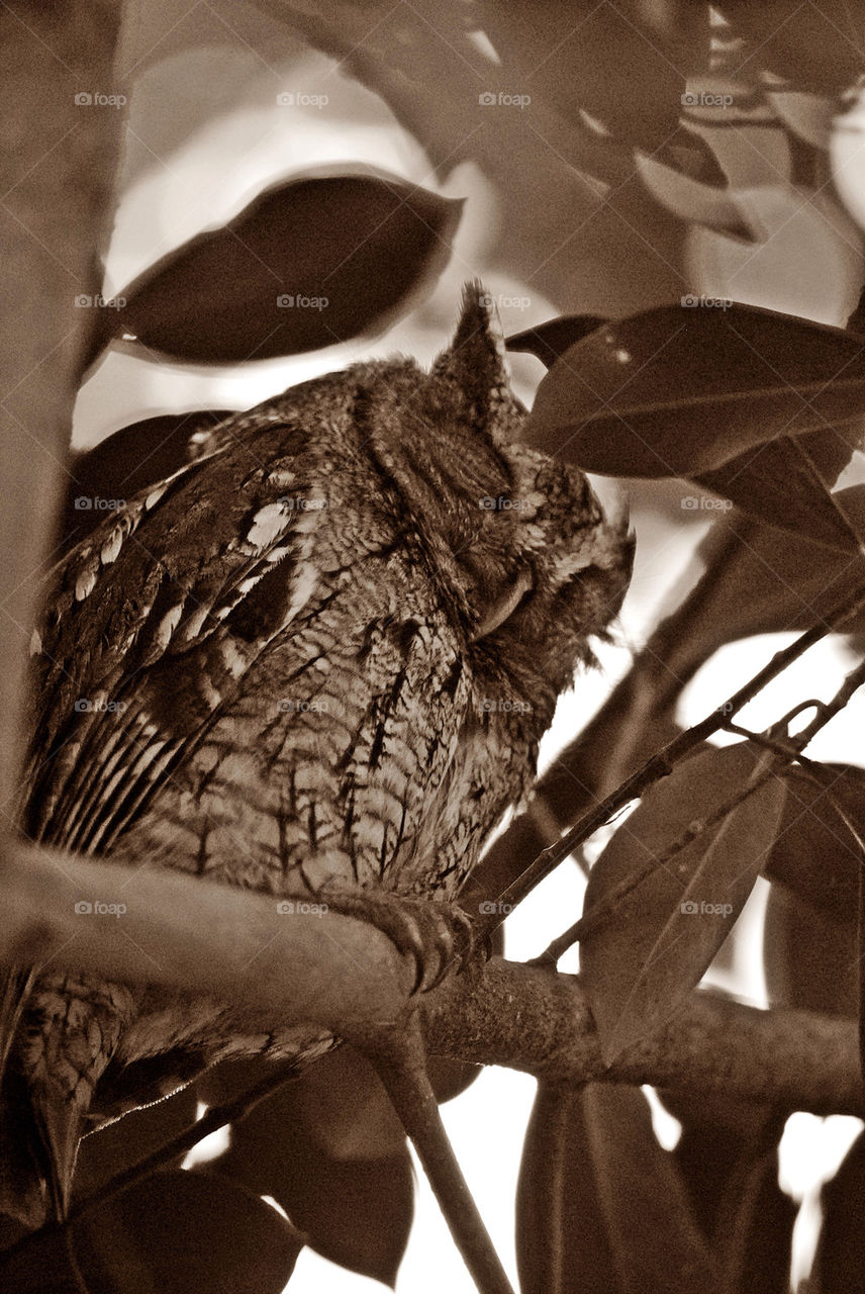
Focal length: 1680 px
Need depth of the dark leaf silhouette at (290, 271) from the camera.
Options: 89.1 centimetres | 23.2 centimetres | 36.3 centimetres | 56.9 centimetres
36.3 centimetres
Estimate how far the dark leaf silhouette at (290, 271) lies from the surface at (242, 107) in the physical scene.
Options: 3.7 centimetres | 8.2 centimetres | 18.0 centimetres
3.7 centimetres
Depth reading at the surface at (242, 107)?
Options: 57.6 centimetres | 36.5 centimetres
36.5 centimetres
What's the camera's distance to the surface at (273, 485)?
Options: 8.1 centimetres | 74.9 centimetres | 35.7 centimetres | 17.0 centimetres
35.7 centimetres
